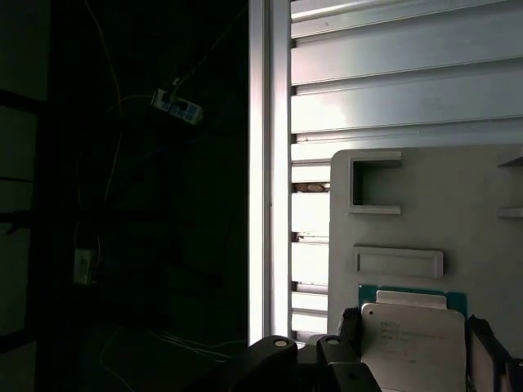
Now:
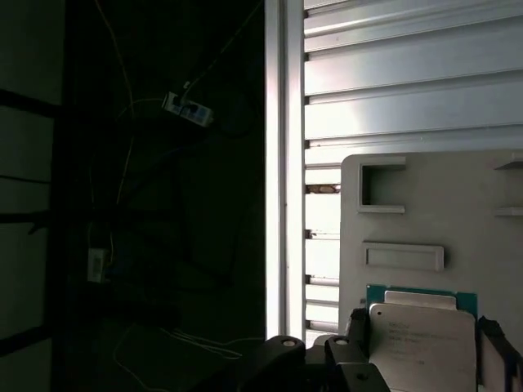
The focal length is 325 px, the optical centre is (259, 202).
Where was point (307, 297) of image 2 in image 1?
[293, 306]
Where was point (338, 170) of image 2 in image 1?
[328, 167]
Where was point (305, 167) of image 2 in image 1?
[291, 163]
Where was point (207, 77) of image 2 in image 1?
[197, 74]
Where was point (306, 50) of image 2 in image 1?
[293, 36]
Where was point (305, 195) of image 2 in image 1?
[291, 194]
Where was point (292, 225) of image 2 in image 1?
[277, 227]
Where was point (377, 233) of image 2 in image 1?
[369, 235]
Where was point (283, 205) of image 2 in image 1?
[268, 205]
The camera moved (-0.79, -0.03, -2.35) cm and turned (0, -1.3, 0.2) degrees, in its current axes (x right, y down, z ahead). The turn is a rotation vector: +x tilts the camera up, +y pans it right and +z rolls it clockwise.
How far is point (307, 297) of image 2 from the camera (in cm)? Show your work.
Match in image 1: (293, 306)
Lens distortion: small
Corrected for the turn = (293, 306) rotated by (0, 1.3, -0.2) degrees = (301, 306)
Shift in y = 306 - 297 = 9 px, too small to triangulate
Depth ≈ 27.1 cm
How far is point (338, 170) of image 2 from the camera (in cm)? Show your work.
Match in image 1: (328, 167)
Lens distortion: small
Corrected for the turn = (328, 167) rotated by (0, 1.3, -0.2) degrees = (336, 167)
Shift in y = 167 - 170 = -3 px, too small to triangulate
Depth ≈ 26.6 cm
